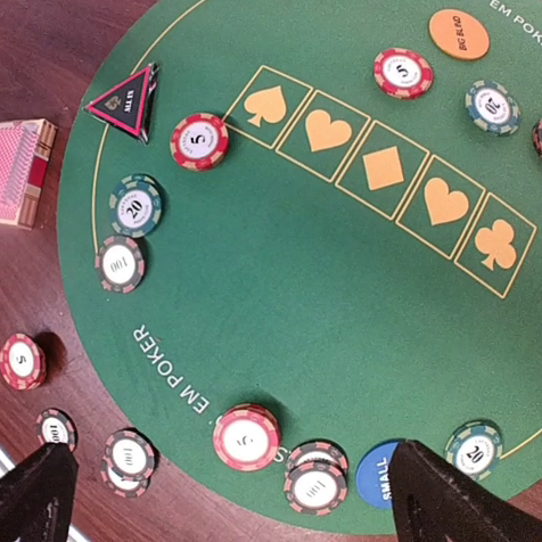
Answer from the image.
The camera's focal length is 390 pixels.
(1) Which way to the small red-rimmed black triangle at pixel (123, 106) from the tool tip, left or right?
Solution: Relative to the end effector, the small red-rimmed black triangle at pixel (123, 106) falls on the left.
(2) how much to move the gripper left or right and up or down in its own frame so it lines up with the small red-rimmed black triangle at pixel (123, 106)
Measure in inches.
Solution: Aligning the claw with the small red-rimmed black triangle at pixel (123, 106) in gripper coordinates takes 3.2 in left and 3.5 in up.
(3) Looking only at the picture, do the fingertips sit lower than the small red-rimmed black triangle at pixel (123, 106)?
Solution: Yes.
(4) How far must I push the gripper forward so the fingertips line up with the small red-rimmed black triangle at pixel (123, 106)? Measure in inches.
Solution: Along where the gripper points, the separation between its tips and the small red-rimmed black triangle at pixel (123, 106) is 9.1 in.
